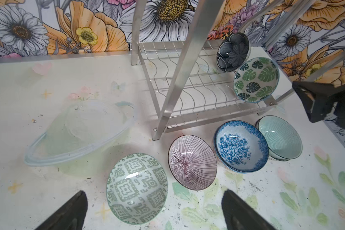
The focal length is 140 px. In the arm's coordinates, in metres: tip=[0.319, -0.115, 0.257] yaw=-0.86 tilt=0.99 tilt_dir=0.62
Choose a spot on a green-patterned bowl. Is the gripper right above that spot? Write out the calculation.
Green-patterned bowl: pixel (136, 187)
Where the gripper would land: (137, 204)
Error right in the image ≈ -0.005 m
Error up in the image ≈ 0.031 m
Image right, in the arm's axes = (cos(yaw), sin(yaw)) = (cos(-0.86), sin(-0.86)) = (0.652, -0.758)
Image up, in the arm's axes = (-sin(yaw), cos(yaw)) = (0.758, 0.652)
Move = error right × image right + error up × image up = -0.005 × (0.652, -0.758) + 0.031 × (0.758, 0.652) = (0.020, 0.024) m
Goal = tip + move = (0.319, -0.115) + (0.020, 0.024) = (0.339, -0.091) m
Length of the move = √(0.020² + 0.024²) = 0.031 m
Lined up (within 0.02 m)? 0.031 ≥ 0.02, so no
